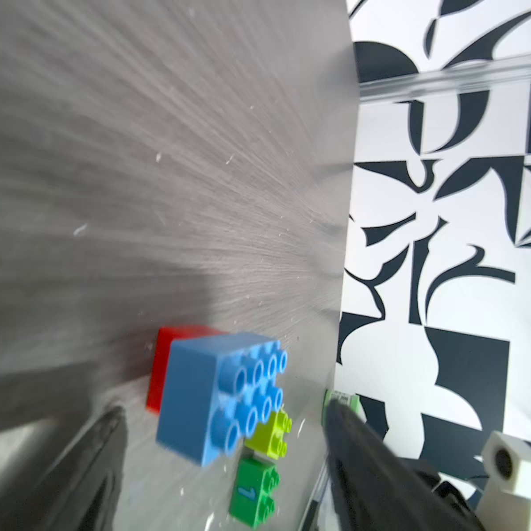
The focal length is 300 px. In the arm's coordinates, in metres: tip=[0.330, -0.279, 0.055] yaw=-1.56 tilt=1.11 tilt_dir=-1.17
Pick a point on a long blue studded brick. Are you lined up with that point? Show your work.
Long blue studded brick: at (204, 408)
Going straight down, the gripper lands at: (222, 423)
Offset right in the picture ~ -0.007 m
Offset up in the picture ~ 0.007 m
Picture right, in the arm's axes = (cos(yaw), sin(yaw)) = (cos(-1.56), sin(-1.56)) = (0.011, -1.000)
Picture up, in the arm's axes = (-sin(yaw), cos(yaw)) = (1.000, 0.011)
Move = offset right * picture right + offset up * picture up = -0.007 * (0.011, -1.000) + 0.007 * (1.000, 0.011) = (0.007, 0.007) m
New position = tip + move = (0.330, -0.279) + (0.007, 0.007) = (0.337, -0.272) m
Distance to move = sqrt(0.007**2 + 0.007**2) = 0.010 m
Lined up (within 0.02 m)? 0.010 < 0.02, so yes
